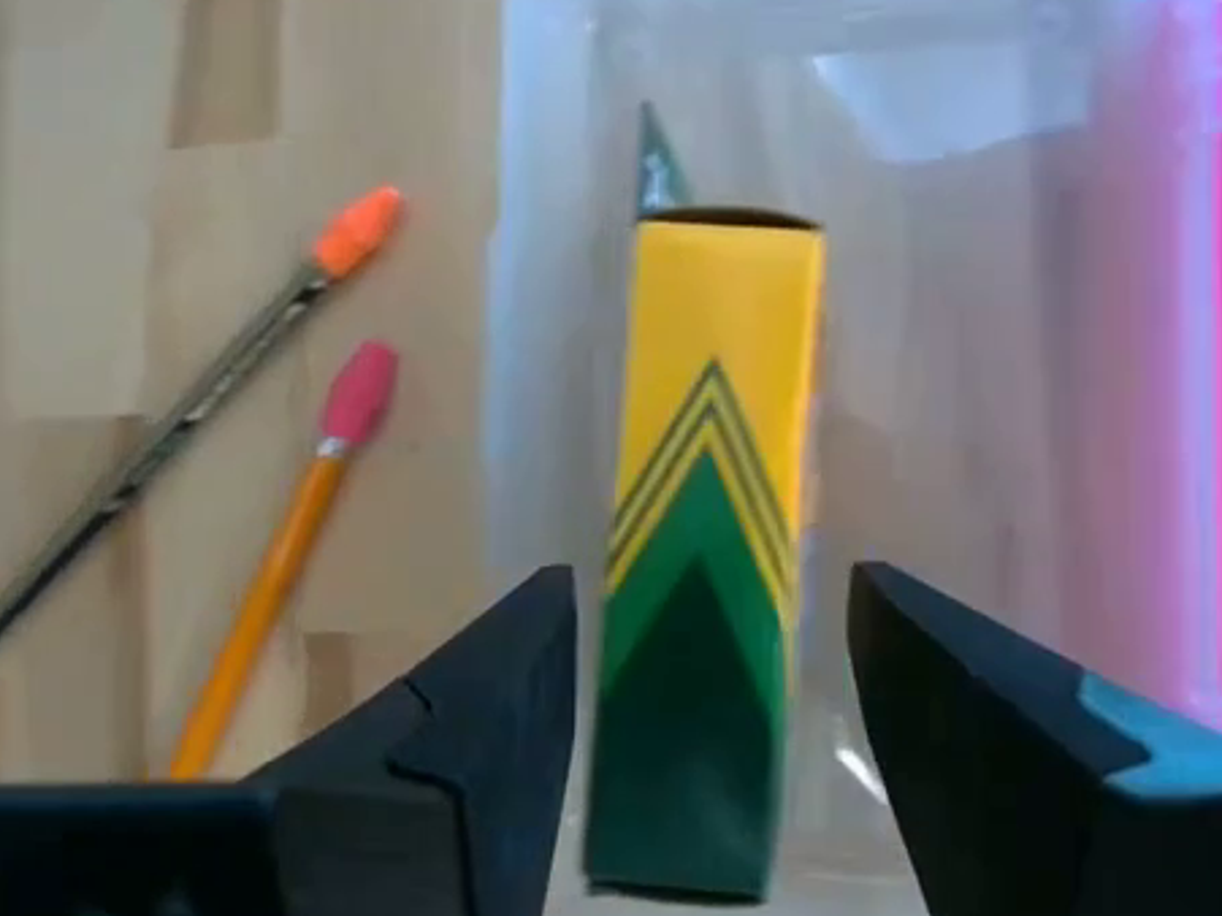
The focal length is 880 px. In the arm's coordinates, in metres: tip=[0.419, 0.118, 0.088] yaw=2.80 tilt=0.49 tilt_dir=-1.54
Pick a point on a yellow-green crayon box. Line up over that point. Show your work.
Yellow-green crayon box: at (700, 624)
Spot straight below the gripper: (727, 598)
Gap right in the picture ~ -0.002 m
Gap up in the picture ~ -0.003 m
Picture right, in the arm's axes = (cos(yaw), sin(yaw)) = (cos(2.80), sin(2.80)) = (-0.942, 0.335)
Picture up, in the arm's axes = (-sin(yaw), cos(yaw)) = (-0.335, -0.942)
Move = gap right * picture right + gap up * picture up = -0.002 * (-0.942, 0.335) + (-0.003) * (-0.335, -0.942) = (0.003, 0.002) m
New position = tip + move = (0.419, 0.118) + (0.003, 0.002) = (0.422, 0.120) m
Length of the move = sqrt(0.003**2 + 0.002**2) = 0.004 m
Lined up before moving (within 0.02 m)? 0.004 < 0.02, so yes
